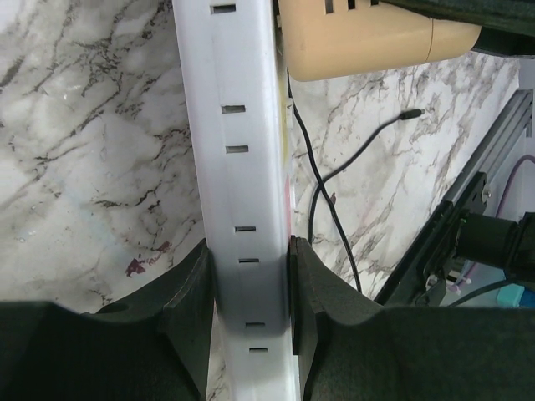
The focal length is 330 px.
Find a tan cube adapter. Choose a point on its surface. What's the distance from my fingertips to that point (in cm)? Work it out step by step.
Where the fingertips would meet: pixel (255, 246), depth ≈ 14.9 cm
Tan cube adapter: pixel (335, 38), depth ≈ 10.1 cm
Forward = object depth - fingertip depth = 10.1 - 14.9 = -4.8 cm
Right of the fingertips ≈ 2.7 cm
Down from the fingertips ≈ -7.1 cm
Distance = sqrt(forward^2 + right^2 + down^2) = sqrt((-4.8)^2 + 2.7^2 + (-7.1)^2) = 9.0 cm
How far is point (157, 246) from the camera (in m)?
0.166
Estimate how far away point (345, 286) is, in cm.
9.1
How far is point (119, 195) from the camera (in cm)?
14.9
